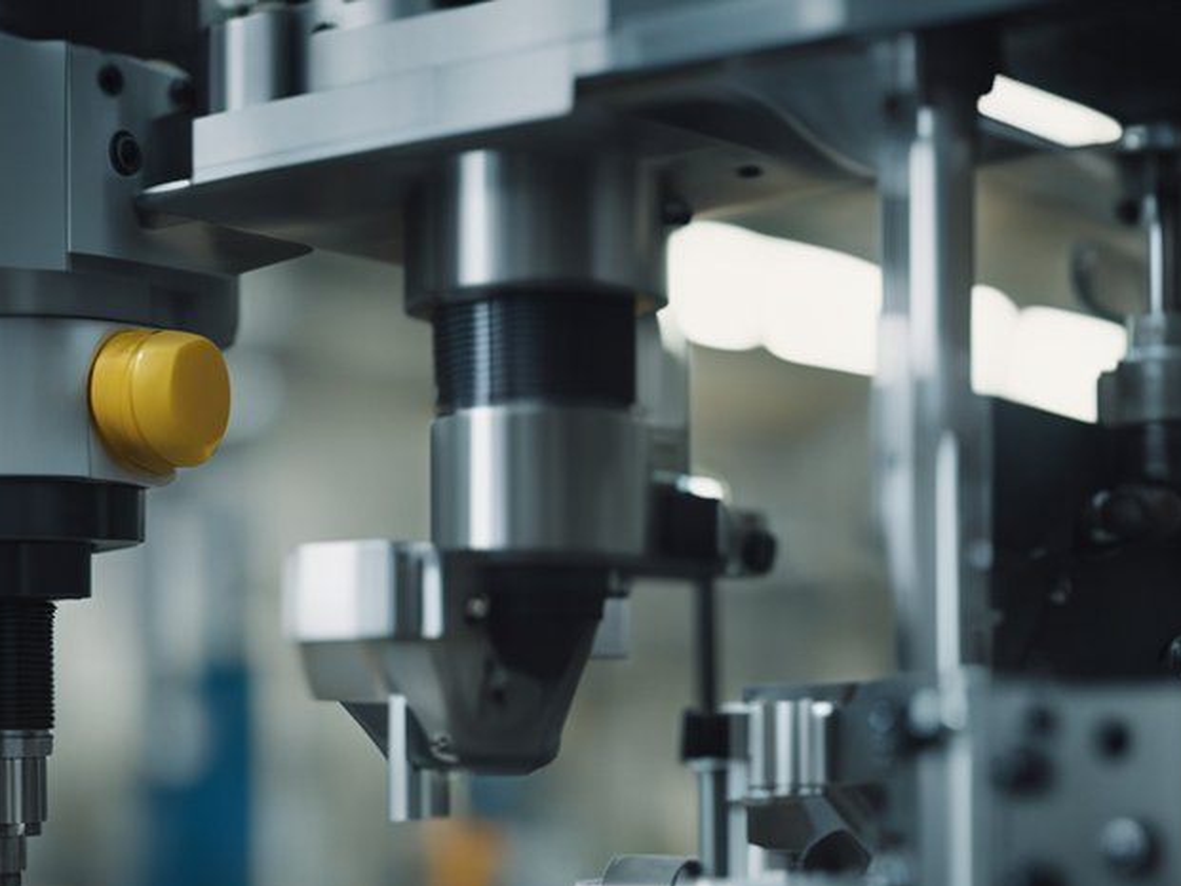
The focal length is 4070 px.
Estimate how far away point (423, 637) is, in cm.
122.9
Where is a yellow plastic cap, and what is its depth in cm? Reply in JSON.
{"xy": [158, 398], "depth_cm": 136.2}
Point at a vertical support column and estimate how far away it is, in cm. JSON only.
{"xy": [938, 506], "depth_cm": 118.3}
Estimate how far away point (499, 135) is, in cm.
124.6
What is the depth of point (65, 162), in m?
1.365
